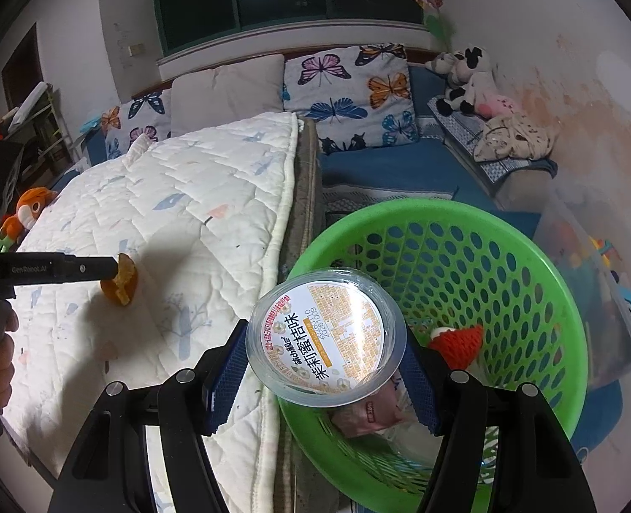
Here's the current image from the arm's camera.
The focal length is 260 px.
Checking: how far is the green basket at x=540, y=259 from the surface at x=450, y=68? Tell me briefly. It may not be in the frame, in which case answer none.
Best guess: 45.0 inches.
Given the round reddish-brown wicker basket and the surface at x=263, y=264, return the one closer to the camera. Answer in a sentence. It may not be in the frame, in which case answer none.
none
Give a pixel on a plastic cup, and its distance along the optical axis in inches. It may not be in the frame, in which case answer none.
x=325, y=338, 4.4 inches
